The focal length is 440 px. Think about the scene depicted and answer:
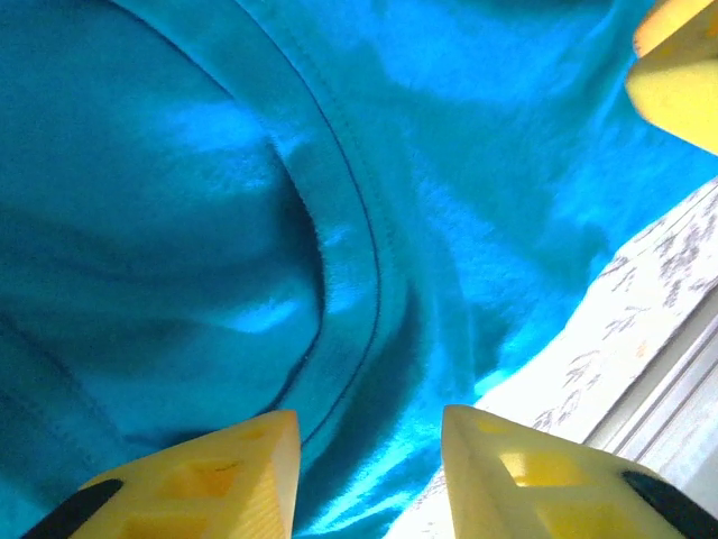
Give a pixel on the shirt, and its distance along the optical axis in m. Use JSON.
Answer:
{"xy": [168, 168], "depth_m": 0.098}

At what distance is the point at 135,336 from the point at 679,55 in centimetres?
14.1

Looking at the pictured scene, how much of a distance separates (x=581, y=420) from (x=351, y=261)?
19.8 cm

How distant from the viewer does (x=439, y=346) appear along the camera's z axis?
5.24 inches

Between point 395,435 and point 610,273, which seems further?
point 610,273

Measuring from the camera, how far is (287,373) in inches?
5.05

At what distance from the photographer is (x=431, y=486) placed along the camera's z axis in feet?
0.637

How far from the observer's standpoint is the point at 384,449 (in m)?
0.131

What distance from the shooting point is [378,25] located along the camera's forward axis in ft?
0.359

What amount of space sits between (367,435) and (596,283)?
5.73 inches

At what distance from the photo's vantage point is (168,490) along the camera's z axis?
6.6cm

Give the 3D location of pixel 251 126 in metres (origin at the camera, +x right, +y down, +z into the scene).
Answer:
(-0.026, -0.034, 0.102)

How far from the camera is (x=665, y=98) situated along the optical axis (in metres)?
0.103

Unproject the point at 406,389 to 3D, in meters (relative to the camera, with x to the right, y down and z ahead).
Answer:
(0.013, 0.035, 0.129)

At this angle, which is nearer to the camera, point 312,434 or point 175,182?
point 175,182

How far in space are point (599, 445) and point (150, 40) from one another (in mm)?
297

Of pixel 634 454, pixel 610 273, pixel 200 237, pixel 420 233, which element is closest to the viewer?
pixel 200 237

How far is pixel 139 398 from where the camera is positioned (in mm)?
115
